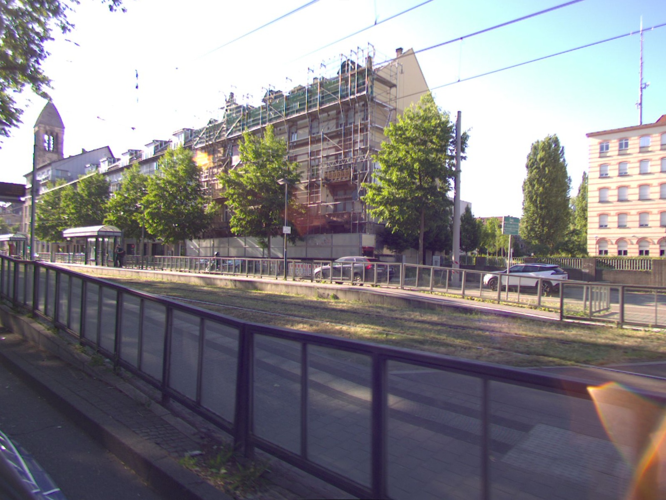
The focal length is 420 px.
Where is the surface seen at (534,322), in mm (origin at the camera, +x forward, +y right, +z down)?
(9570, 4706, 1645)

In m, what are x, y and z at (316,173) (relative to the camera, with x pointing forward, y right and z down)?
(41.57, -1.62, -7.46)

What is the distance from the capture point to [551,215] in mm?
72442

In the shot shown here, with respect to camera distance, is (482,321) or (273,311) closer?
(482,321)

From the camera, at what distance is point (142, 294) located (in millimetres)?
14558

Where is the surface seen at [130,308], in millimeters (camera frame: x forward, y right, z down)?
(8321, -3980, 1116)

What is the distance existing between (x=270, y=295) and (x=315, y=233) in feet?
77.6

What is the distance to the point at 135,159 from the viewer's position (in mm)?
70554

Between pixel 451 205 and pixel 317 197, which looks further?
pixel 317 197

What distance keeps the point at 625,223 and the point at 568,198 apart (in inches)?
569

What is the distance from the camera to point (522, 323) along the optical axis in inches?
368

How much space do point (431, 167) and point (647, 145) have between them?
5647cm

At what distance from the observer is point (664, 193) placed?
196 feet

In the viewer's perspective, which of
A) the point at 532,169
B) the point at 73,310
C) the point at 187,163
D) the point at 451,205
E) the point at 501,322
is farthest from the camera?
the point at 532,169

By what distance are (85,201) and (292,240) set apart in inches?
1714

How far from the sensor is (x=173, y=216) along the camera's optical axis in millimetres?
45914

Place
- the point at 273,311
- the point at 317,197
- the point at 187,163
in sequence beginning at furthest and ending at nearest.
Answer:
the point at 187,163, the point at 317,197, the point at 273,311

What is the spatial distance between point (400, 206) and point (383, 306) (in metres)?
13.3

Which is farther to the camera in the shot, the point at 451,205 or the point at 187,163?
the point at 187,163

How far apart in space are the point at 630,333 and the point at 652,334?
1.23 feet

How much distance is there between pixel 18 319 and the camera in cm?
720

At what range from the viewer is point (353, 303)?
516 inches

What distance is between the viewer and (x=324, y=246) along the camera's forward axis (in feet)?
116
